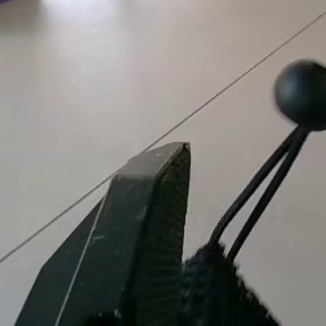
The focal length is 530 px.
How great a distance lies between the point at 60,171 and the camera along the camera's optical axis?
270 mm

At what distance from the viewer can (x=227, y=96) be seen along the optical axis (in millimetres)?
318

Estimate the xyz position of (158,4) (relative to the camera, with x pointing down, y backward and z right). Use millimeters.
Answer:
(-131, -429, -4)

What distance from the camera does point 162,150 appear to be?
9.7cm

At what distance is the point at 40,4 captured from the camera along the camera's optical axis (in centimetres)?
43.1

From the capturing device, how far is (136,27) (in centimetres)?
39.7

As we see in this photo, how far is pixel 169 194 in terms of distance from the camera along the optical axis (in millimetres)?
84

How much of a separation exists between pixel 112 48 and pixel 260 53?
0.103 metres

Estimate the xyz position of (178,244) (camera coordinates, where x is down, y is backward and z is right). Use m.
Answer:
(0.013, -0.087, 0.003)

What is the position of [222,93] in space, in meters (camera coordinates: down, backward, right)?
(-0.043, -0.321, 0.036)

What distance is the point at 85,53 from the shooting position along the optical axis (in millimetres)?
366

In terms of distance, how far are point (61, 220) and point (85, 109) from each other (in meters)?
0.088

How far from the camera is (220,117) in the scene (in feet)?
0.990

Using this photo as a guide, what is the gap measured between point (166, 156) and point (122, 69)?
10.37 inches

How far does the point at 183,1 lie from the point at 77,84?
0.146 metres

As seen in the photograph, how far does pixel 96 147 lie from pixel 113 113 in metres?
0.032

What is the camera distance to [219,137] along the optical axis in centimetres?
28.7
